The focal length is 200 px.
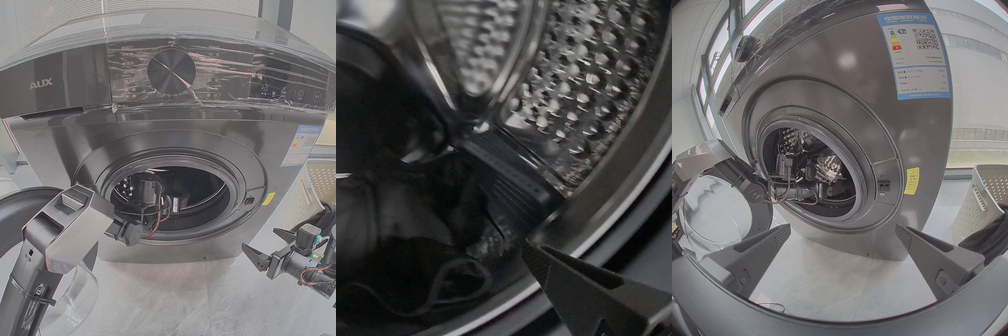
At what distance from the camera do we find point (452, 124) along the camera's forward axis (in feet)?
0.949

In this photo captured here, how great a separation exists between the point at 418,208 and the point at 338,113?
5.77 inches

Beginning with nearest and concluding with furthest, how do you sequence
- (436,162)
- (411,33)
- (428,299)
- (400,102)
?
(428,299) < (411,33) < (400,102) < (436,162)

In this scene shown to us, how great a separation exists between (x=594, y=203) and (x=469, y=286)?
9.9 centimetres

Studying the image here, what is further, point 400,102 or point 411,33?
point 400,102

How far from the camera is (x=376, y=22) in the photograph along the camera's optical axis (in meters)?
0.130

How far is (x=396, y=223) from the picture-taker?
0.155 m

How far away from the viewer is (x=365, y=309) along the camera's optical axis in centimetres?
8.6

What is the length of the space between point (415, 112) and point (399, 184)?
0.332 feet

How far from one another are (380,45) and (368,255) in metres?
0.195

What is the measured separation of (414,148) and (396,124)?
0.184 ft

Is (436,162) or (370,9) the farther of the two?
(436,162)

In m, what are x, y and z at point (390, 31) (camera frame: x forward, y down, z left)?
(0.145, -0.134, 0.100)

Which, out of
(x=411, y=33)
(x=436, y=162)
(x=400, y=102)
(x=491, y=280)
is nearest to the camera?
(x=491, y=280)

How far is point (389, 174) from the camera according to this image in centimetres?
21.0

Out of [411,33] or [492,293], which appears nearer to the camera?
[492,293]

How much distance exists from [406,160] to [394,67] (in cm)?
14.8

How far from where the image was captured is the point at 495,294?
0.116 metres

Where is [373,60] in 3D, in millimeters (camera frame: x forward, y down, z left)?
(156, -112, 125)

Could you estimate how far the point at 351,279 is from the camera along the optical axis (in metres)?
0.096

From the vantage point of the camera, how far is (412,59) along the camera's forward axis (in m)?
0.183

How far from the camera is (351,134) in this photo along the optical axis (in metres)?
0.193

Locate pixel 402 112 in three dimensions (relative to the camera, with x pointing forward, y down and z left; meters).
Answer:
(0.228, -0.071, 0.126)
